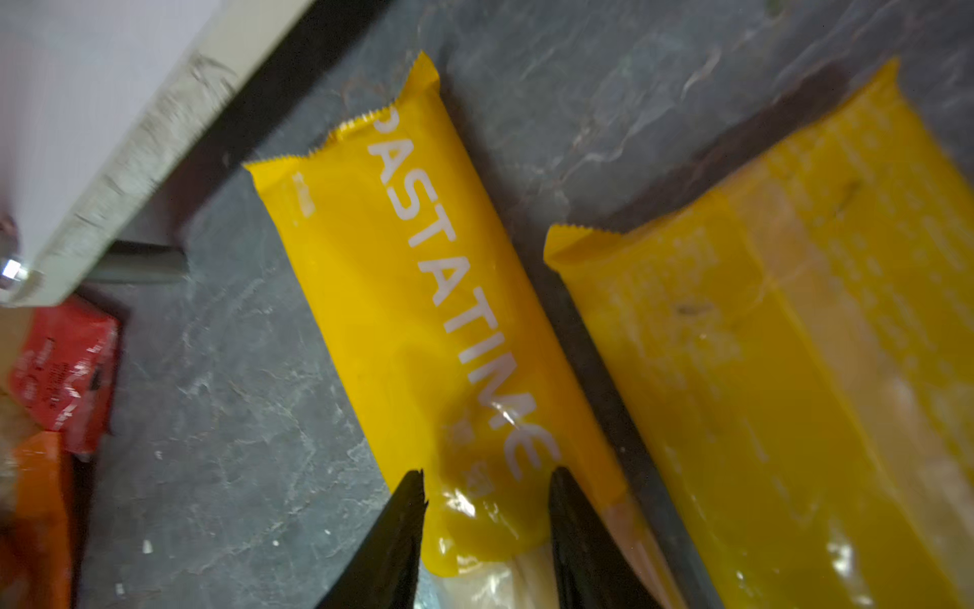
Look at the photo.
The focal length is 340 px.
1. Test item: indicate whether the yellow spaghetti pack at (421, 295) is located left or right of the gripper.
Left.
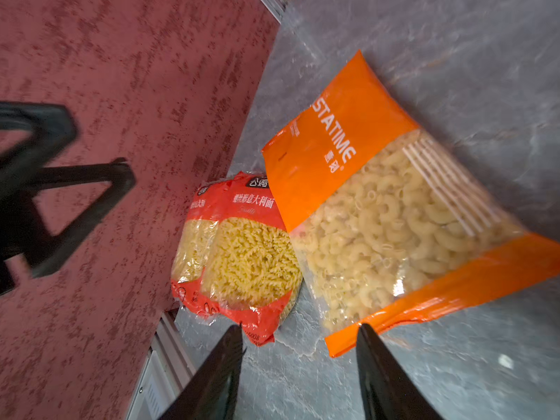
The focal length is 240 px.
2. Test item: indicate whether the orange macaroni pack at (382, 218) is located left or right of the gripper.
Right.
